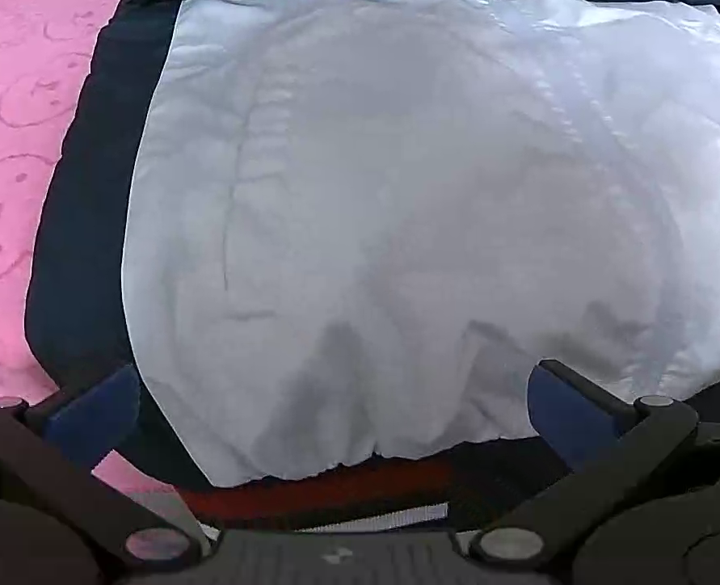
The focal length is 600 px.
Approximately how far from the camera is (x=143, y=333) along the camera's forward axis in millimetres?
169

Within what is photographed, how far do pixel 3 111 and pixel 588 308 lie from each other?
11.01 inches

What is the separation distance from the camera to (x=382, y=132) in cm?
21.1

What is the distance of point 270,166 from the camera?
0.194 meters

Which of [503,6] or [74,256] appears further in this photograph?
[503,6]

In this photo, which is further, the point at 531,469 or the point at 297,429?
the point at 531,469

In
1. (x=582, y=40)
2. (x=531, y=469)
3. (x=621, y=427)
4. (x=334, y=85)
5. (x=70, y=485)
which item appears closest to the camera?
(x=70, y=485)

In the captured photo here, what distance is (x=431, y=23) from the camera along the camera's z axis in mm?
275

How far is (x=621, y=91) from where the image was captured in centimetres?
24.4

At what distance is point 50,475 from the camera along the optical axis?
7.1 cm

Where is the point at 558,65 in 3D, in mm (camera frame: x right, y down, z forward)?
(97, -107, 266)

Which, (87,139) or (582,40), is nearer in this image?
(87,139)

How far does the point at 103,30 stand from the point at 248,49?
0.332ft

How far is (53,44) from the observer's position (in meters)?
0.310

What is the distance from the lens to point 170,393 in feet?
0.556

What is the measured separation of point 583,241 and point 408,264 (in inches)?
2.31

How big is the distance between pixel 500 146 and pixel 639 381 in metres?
0.100

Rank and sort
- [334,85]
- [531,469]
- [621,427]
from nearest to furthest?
[621,427], [531,469], [334,85]

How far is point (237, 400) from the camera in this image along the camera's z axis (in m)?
0.169

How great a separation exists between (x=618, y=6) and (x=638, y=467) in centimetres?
33.9

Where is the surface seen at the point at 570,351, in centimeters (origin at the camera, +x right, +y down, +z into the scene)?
(6.5, 1.9, 18.1)

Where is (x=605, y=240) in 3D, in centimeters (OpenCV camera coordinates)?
(8.0, -1.6, 18.6)

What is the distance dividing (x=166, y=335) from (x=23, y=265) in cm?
7.0
